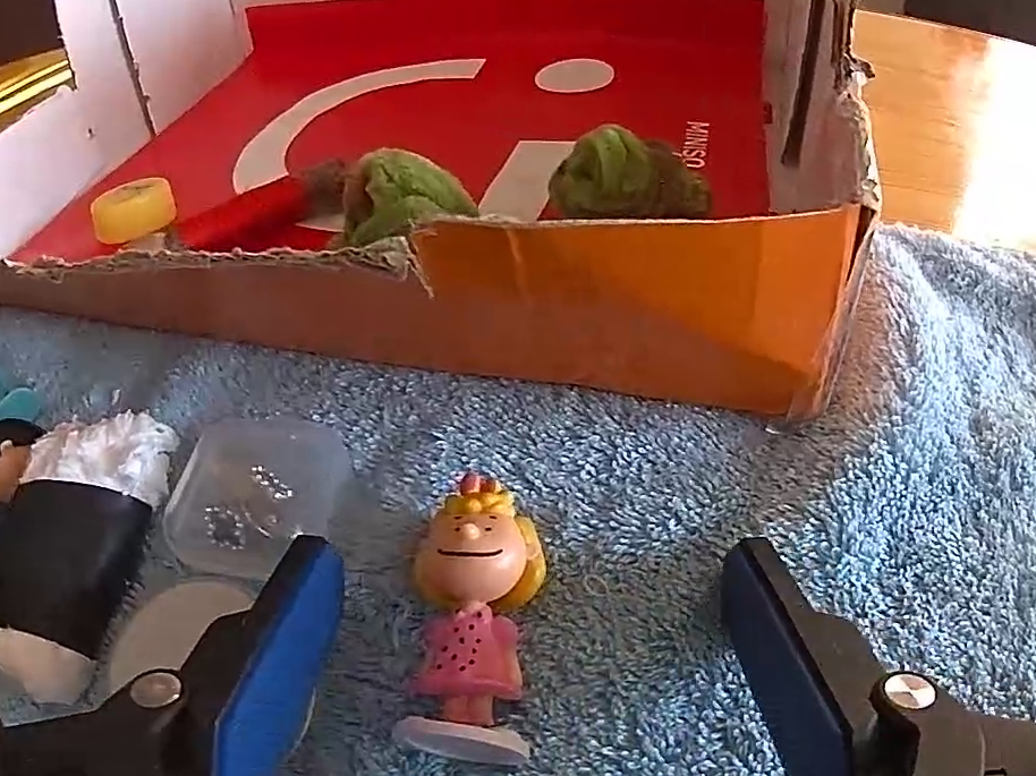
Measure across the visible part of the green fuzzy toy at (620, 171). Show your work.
Physical span ~ 3.4 cm
Endpoints: (554, 172), (692, 171)
Apparent span = sqrt((692 - 554)**2 + (172 - 171)**2) = 138 px
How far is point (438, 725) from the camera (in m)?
0.092
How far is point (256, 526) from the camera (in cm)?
12.7
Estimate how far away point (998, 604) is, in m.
0.106
